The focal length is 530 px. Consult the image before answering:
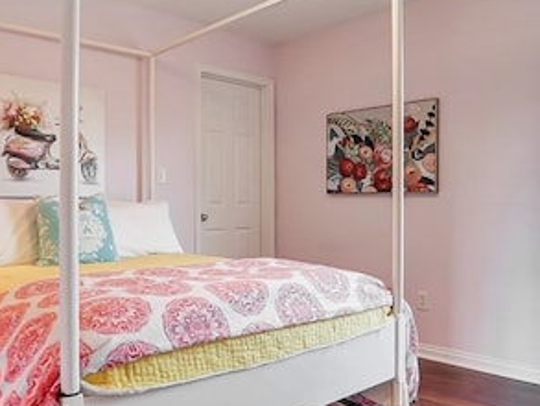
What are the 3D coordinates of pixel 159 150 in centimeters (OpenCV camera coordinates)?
(-81, -38, 383)

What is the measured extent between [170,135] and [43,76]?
970 mm

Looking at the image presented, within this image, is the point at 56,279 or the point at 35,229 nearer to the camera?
the point at 56,279

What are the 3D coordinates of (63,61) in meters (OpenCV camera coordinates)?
(-0.52, -0.35, 1.31)

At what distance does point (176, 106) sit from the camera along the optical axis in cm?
394

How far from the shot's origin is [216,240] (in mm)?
4289

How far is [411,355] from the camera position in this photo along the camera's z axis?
7.72ft

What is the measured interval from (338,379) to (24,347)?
3.73ft

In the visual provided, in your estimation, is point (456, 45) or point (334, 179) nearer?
point (456, 45)

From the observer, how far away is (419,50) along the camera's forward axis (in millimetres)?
3701

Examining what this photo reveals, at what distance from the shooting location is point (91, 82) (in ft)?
11.5

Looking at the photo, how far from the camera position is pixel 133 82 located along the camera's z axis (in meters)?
3.70

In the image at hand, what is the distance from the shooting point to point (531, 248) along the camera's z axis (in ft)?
10.4

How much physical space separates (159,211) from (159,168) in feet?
1.94

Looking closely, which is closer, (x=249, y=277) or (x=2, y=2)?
(x=249, y=277)

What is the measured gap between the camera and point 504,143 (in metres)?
3.27

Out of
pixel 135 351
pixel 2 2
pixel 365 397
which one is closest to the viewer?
pixel 135 351

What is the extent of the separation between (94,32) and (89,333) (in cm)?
270

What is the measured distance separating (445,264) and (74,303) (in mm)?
2811

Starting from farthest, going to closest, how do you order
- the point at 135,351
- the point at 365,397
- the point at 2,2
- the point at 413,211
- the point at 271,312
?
the point at 413,211 → the point at 2,2 → the point at 365,397 → the point at 271,312 → the point at 135,351

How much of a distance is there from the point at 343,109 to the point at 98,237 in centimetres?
223

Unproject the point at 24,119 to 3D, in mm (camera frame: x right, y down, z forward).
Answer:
(-1467, -502, 3140)

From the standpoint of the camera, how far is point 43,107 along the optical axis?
322cm
